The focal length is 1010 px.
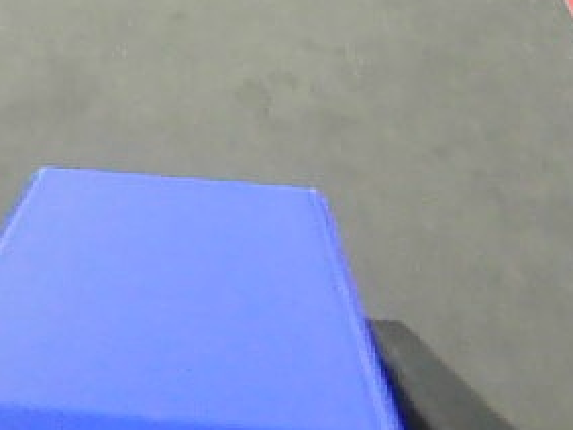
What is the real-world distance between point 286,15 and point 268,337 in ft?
1.665

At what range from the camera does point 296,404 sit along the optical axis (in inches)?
3.83

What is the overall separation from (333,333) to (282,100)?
0.431m

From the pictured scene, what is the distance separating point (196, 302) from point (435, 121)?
437 millimetres

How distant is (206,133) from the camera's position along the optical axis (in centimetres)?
51.0

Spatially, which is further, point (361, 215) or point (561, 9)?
point (561, 9)

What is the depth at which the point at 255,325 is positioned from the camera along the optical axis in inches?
4.35

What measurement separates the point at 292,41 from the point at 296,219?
0.445 metres

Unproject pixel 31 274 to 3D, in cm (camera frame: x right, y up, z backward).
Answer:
(-2.9, -0.7, -11.5)

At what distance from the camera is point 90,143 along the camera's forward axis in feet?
1.624

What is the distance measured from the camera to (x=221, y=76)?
547 millimetres

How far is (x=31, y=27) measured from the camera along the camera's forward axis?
56.2 cm

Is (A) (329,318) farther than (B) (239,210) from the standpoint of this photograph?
No

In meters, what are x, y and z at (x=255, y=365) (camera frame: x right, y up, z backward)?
(-0.003, -0.015, -0.103)

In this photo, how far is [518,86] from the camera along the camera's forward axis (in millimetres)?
565

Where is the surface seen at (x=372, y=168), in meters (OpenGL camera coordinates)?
(0.042, 0.023, -0.504)

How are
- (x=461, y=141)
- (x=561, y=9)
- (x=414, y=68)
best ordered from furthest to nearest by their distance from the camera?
(x=561, y=9)
(x=414, y=68)
(x=461, y=141)

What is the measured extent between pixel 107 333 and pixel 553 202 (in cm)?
42.1

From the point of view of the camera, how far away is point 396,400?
106mm

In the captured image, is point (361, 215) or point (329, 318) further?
point (361, 215)

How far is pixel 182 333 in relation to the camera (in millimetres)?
107

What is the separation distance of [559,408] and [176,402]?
1.149 ft

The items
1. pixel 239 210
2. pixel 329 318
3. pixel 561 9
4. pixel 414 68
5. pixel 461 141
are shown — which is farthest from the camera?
pixel 561 9
